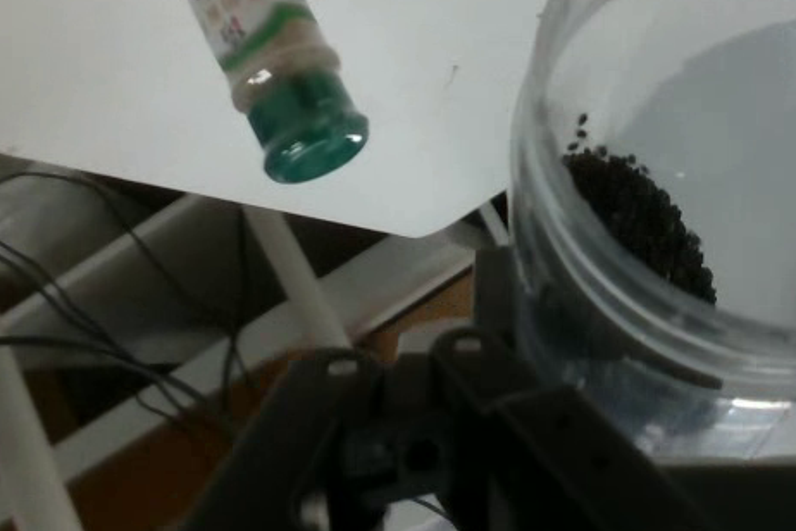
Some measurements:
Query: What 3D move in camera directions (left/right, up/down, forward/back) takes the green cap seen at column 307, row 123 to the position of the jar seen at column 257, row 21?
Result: Left by 1.8 cm, up by 3.4 cm, forward by 1.1 cm
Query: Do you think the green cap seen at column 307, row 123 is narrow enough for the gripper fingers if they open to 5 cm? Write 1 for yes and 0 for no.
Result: 1
